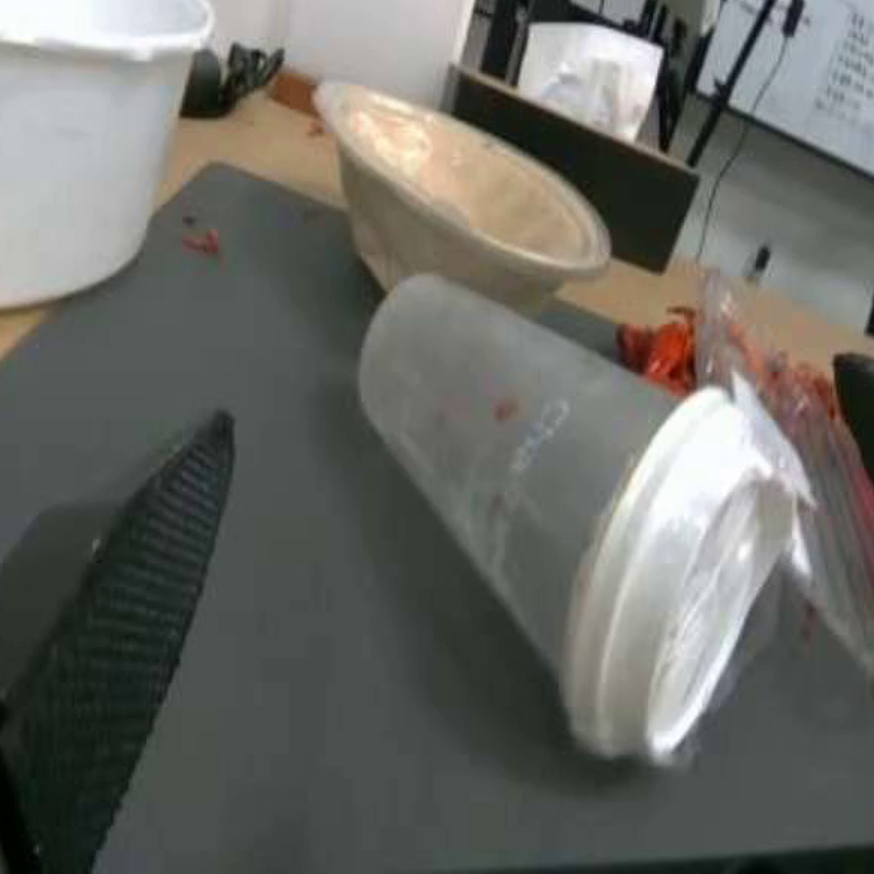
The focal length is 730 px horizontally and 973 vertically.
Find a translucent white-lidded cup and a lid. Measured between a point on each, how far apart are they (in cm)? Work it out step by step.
Translucent white-lidded cup: pixel (620, 510), depth ≈ 18.7 cm
Lid: pixel (695, 532), depth ≈ 18.7 cm
Difference in the image plane ≈ 2.0 cm
Depth difference = 18.7 − 18.7 = 0.0 cm
Straight-line distance = √(difference in the image plane² + depth difference²) = √(2.0² + 0.0²) = 2.0 cm
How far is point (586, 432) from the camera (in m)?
0.210
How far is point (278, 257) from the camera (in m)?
0.425
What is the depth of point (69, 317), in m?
0.312
